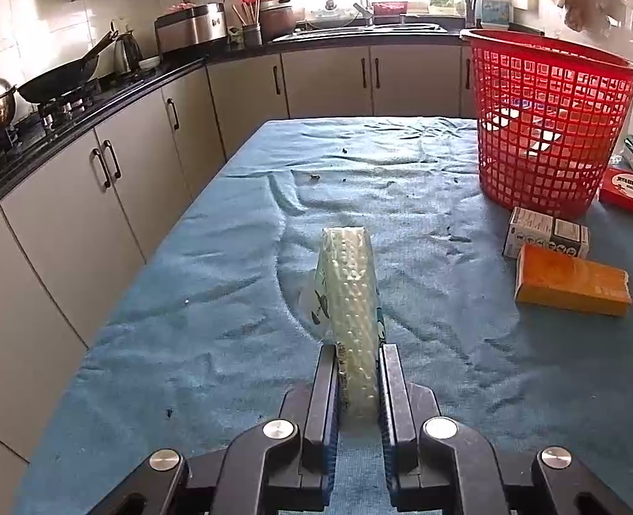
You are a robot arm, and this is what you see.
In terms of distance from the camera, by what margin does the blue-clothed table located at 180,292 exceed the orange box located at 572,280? 0.078 metres
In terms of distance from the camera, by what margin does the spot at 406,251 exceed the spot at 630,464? 0.190 metres
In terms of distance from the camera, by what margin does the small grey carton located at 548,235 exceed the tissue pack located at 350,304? 0.155 metres
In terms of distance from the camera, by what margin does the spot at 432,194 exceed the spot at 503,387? 0.194 metres
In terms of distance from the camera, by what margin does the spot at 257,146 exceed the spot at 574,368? 0.366 metres
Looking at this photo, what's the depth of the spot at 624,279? 0.231 metres
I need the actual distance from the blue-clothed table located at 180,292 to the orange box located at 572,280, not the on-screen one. 0.331 metres
